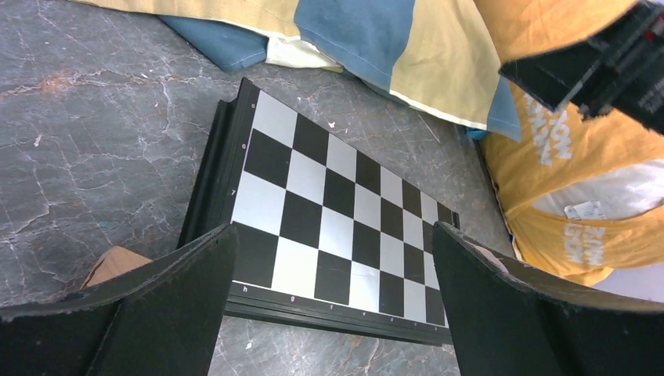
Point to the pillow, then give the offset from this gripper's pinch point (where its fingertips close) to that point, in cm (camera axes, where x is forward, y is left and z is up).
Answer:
(302, 53), offset (17.9, 3.2, 15.0)

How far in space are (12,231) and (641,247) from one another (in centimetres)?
70.7

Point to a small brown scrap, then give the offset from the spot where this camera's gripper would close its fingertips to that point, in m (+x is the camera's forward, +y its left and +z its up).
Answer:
(113, 262), offset (0.016, 0.108, -0.018)

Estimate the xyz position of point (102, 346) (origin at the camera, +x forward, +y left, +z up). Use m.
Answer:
(0.064, 0.045, -0.030)

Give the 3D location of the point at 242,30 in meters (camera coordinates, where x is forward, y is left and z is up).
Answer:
(0.275, 0.078, 0.129)

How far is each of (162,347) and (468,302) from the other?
8.9 centimetres

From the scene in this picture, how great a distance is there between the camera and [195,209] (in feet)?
0.73

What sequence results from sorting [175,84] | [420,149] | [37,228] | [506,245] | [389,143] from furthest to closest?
[506,245]
[420,149]
[389,143]
[175,84]
[37,228]

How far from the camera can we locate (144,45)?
23.9 centimetres

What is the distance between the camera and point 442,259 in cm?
13.3

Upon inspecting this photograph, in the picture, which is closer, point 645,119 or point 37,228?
point 37,228

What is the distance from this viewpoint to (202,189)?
22.7 cm

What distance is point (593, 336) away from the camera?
0.182ft

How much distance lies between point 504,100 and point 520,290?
0.51m

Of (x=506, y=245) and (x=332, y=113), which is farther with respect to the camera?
(x=506, y=245)

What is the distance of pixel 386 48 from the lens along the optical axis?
0.40 metres

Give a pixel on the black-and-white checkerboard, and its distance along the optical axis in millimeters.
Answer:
(329,211), 270 millimeters

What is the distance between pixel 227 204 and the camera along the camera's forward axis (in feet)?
0.69

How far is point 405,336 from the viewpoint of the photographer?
294 millimetres

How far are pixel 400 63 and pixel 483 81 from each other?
0.16m
